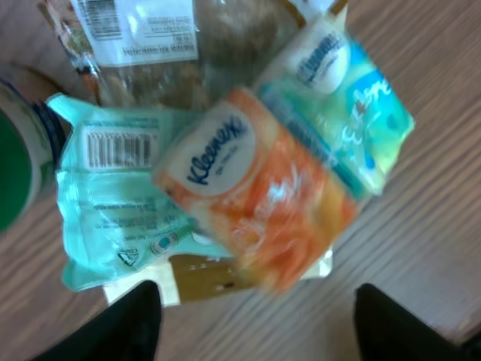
- lateral move to align with the green-lidded jar (cm; count right as positive): -8.8
- fingertip-to-teal plastic-wrapped packet @ 126,227 lateral offset (cm; use signs: + is right): -5.6
- the teal plastic-wrapped packet @ 126,227 distance along gripper axis (cm): 4.3
